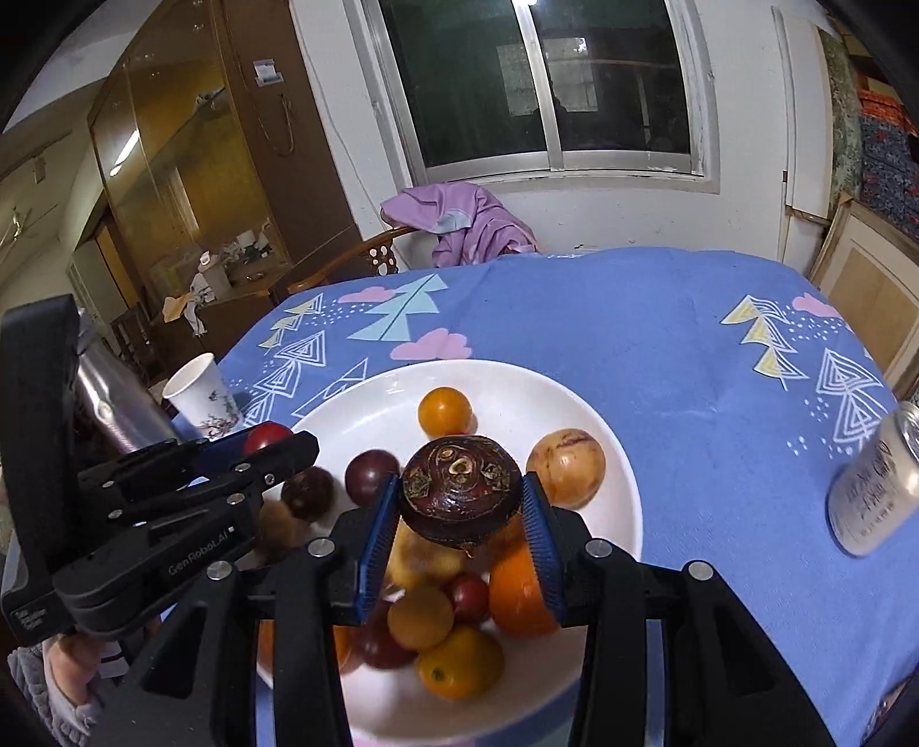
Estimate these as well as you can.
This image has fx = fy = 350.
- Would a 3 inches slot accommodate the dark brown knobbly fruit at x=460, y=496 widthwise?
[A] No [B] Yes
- [B] Yes
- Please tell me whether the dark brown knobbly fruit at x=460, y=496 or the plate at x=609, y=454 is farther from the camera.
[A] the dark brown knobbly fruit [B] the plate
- [B] the plate
